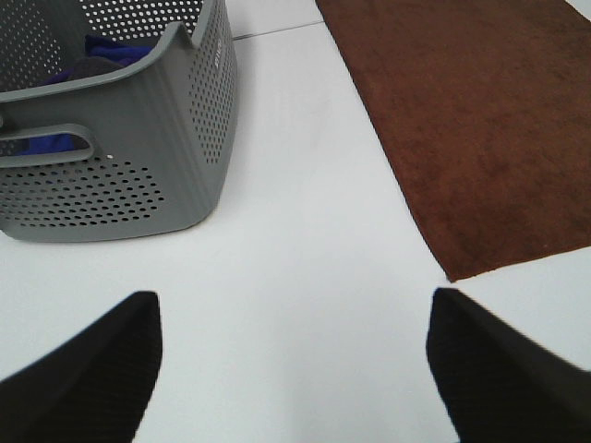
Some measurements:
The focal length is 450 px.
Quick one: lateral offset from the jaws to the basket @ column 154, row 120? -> Left 104 millimeters
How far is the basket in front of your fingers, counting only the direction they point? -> 254 millimeters
